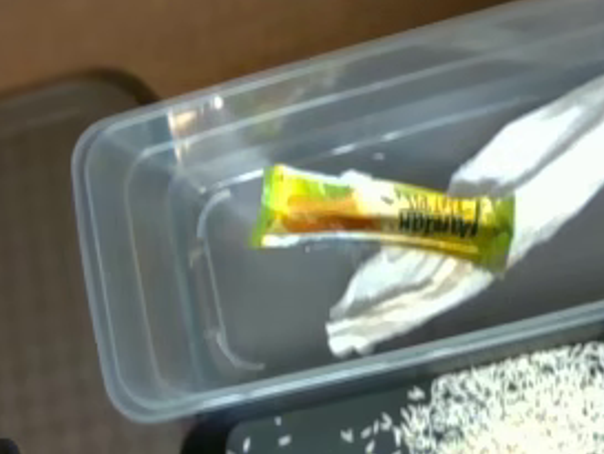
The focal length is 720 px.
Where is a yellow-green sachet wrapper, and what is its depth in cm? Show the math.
Pixel: (324, 209)
Edge pixels: (262, 205), (511, 230)
Size in pixels = √((511 - 262)² + (230 - 205)²) = 250 px
True size ≈ 12.8 cm
Depth = focal length · true size / size in pixels = 720 · 12.8 / 250 = 36.9 cm
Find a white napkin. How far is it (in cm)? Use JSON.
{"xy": [554, 156], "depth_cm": 36.4}
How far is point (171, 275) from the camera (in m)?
0.37
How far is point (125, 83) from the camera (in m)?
0.43
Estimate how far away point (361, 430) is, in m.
0.38
